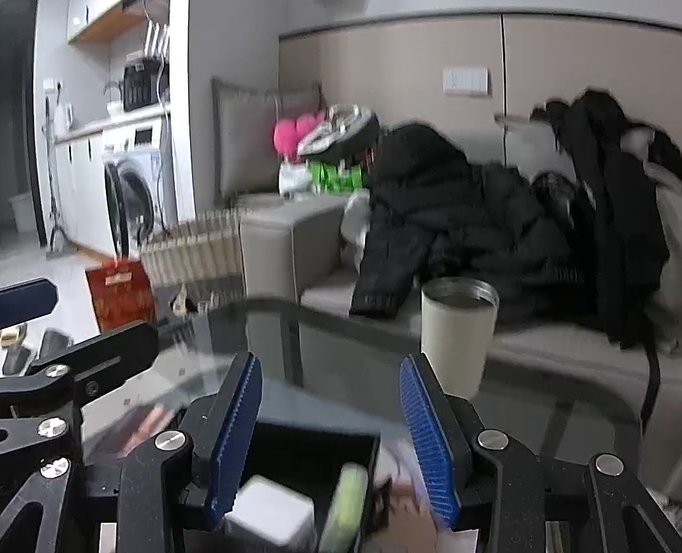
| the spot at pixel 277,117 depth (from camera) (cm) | 148.8 |
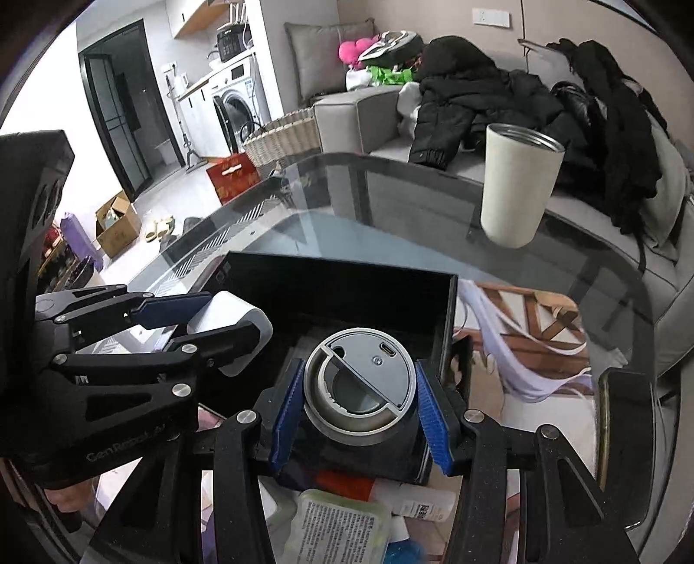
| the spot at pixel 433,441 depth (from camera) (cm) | 7.7 |
